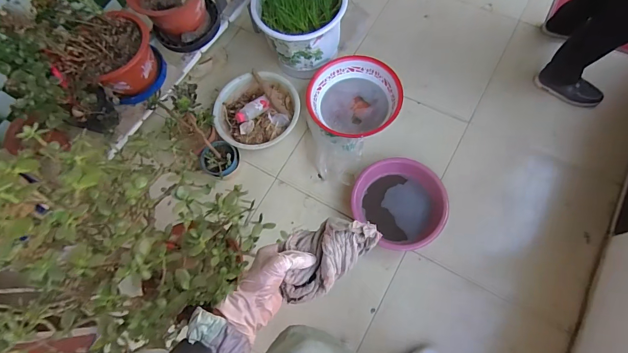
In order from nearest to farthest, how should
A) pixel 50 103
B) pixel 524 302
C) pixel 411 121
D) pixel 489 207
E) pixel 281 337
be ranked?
pixel 281 337 < pixel 50 103 < pixel 524 302 < pixel 489 207 < pixel 411 121

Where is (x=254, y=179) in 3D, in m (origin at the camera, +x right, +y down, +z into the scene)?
(-0.249, 0.014, 1.450)

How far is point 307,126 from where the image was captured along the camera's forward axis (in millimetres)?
1459

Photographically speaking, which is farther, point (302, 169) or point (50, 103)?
point (302, 169)

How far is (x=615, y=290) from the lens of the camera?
1.085m

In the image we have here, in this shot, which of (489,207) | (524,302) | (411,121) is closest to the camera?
(524,302)

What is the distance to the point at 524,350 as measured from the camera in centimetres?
115.5

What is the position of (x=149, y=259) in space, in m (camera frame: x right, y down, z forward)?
(-0.308, 0.157, 0.651)

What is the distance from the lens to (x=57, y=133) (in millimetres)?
1165

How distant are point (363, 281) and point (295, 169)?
52.1 centimetres

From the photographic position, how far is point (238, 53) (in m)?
1.720

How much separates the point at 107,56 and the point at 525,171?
5.310ft

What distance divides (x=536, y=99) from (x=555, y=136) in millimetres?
168

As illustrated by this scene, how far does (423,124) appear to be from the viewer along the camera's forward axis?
4.927 ft

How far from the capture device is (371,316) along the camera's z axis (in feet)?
4.059

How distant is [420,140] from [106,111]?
1223mm

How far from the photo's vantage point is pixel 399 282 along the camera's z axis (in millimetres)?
1277

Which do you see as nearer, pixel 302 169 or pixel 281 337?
pixel 281 337

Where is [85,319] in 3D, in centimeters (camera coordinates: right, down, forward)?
(-44.1, 27.5, 66.9)

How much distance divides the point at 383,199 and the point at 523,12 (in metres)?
1.106

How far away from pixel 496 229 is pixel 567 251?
0.249m

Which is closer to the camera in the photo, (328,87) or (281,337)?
(281,337)

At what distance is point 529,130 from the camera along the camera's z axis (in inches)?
54.72
